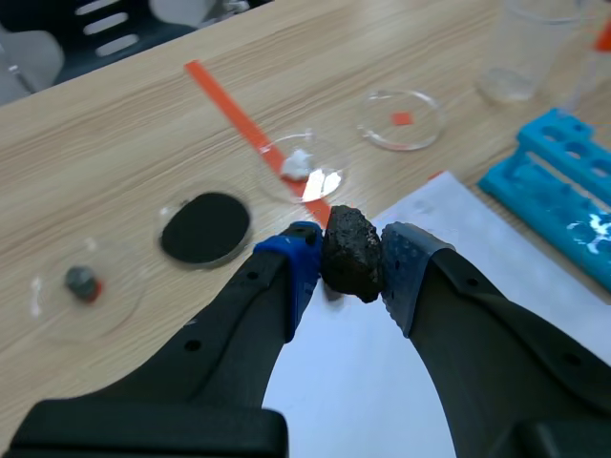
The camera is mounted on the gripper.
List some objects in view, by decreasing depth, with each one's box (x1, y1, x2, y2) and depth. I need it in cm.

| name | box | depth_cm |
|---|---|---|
| black chair | [0, 0, 196, 84] | 88.8 |
| red tape strip | [184, 61, 330, 228] | 41.4 |
| red paper piece | [391, 112, 413, 126] | 41.1 |
| clear petri dish | [357, 90, 445, 151] | 41.1 |
| clear petri dish | [257, 130, 349, 203] | 37.9 |
| clear plastic cup | [476, 0, 586, 102] | 37.6 |
| white chunk | [281, 149, 312, 181] | 36.1 |
| blue plastic tube rack | [479, 109, 611, 291] | 34.2 |
| clear petri dish | [156, 180, 252, 269] | 34.1 |
| black powder | [160, 193, 250, 264] | 34.0 |
| clear petri dish | [29, 238, 145, 342] | 32.2 |
| white paper sheet | [263, 173, 611, 458] | 26.8 |

